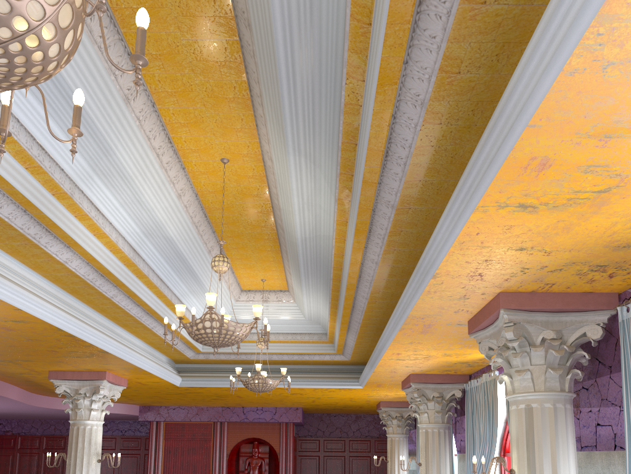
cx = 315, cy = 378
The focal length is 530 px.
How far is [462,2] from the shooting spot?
7.78 ft

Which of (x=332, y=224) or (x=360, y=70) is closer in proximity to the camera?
(x=360, y=70)

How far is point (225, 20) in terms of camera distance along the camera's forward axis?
12.8 ft

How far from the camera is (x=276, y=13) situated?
3.23 metres

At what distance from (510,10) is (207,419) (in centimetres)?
1464

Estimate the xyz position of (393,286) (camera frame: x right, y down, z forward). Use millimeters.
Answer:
(938, -1110, 6348)

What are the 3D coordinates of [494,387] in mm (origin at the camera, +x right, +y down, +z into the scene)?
(2657, 130, 7834)

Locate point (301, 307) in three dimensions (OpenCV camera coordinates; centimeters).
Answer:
(-26, -134, 994)

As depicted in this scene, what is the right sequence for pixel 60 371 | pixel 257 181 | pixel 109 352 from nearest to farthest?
pixel 257 181
pixel 109 352
pixel 60 371

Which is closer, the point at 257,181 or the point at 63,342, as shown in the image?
the point at 257,181

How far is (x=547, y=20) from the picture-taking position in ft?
6.33

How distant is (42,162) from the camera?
4357 millimetres

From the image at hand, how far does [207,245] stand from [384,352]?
2.98 metres

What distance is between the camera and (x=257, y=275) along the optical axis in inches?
370

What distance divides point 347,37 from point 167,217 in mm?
3750

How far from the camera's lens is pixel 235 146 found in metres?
5.47

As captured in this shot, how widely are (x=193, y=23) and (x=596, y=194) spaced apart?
3.10 m

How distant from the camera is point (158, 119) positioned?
500cm

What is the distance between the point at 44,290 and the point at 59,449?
45.5 ft

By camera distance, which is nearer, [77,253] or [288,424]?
[77,253]

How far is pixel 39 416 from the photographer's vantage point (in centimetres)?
1690

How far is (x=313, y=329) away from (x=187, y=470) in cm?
773

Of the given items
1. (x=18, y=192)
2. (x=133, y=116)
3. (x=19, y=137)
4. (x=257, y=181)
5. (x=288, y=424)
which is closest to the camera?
(x=19, y=137)
